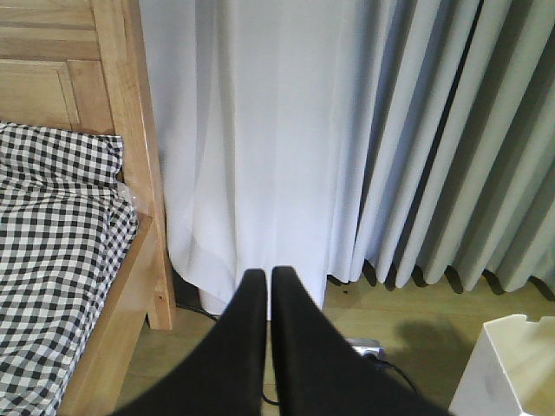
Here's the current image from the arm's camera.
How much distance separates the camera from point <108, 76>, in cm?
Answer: 78.9
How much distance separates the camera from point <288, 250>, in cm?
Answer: 107.8
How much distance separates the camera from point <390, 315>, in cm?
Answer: 129.0
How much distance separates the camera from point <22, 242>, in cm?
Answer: 68.5
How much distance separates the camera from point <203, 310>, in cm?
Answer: 125.2
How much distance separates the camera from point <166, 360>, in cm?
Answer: 112.7
